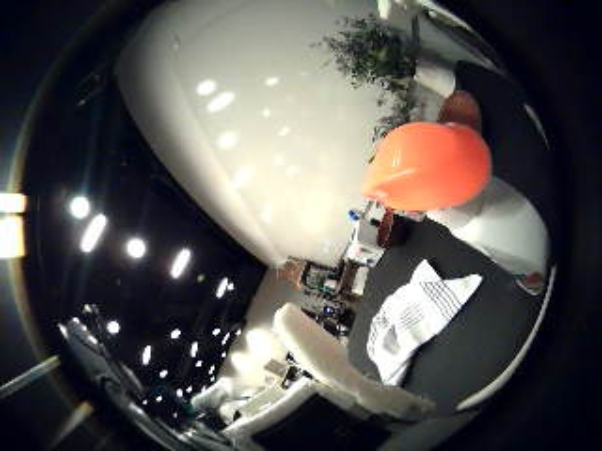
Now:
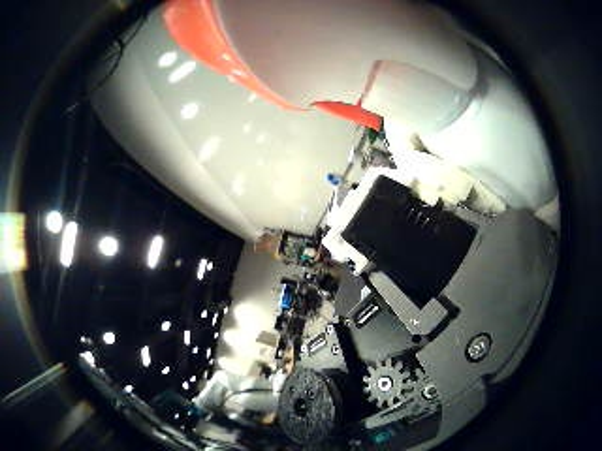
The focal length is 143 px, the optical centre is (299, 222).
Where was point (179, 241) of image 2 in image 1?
[204, 257]
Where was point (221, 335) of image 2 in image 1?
[228, 356]
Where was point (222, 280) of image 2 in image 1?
[240, 303]
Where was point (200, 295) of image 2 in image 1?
[215, 313]
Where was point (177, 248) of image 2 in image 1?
[202, 264]
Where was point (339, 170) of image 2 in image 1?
[359, 206]
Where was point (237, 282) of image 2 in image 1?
[255, 307]
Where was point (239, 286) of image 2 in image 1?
[256, 311]
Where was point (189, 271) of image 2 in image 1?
[209, 287]
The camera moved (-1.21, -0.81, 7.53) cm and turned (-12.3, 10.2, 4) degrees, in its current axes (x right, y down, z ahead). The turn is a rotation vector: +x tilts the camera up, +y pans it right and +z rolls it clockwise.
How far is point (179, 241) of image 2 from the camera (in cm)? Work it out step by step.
Match in image 1: (204, 257)
Lens distortion: too large to triangulate
Depth ≈ 307.4 cm
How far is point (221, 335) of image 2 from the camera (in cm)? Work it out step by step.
Match in image 1: (228, 356)
Lens distortion: too large to triangulate
Depth ≈ 460.1 cm
